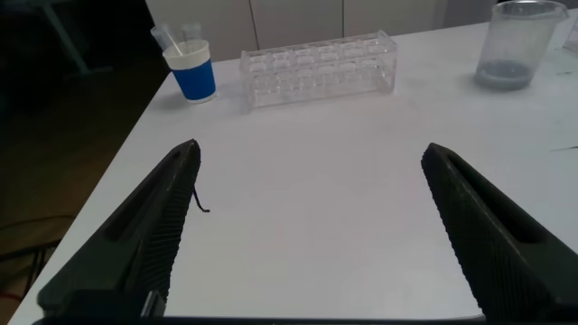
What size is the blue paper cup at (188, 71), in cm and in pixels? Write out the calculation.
True span ≈ 10.1 cm
Endpoints: (184, 43), (194, 102)
Apparent span = √((194 − 184)² + (102 − 43)²) = 60 px
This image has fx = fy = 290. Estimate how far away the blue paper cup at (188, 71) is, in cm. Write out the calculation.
Depth = focal length × true span / apparent span = 290 × 10.1 / 60 = 48.8 cm
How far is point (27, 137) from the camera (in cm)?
220.4
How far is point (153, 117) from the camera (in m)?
0.510
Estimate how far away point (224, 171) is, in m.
0.377
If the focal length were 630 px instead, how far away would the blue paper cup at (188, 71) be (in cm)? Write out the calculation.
Depth = focal length × true span / apparent span = 630 × 10.1 / 60 = 106.0 cm
